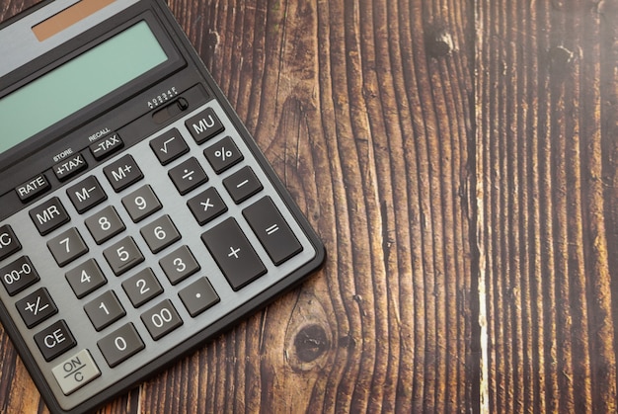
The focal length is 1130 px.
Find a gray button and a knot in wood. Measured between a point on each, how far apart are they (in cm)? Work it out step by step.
Gray button: at (75, 372), depth ≈ 53.7 cm
Knot in wood: at (311, 343), depth ≈ 55.5 cm
Difference in the image plane ≈ 11.2 cm
Depth difference = 55.5 − 53.7 = 1.8 cm
Straight-line distance = √(difference in the image plane² + depth difference²) = √(11.2² + 1.8²) = 11.3 cm
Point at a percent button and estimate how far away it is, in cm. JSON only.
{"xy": [223, 155], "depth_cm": 56.3}
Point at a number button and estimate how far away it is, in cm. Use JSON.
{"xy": [120, 345], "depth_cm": 53.8}
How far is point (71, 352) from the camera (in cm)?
53.9
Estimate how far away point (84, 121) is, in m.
0.57
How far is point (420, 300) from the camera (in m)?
0.56
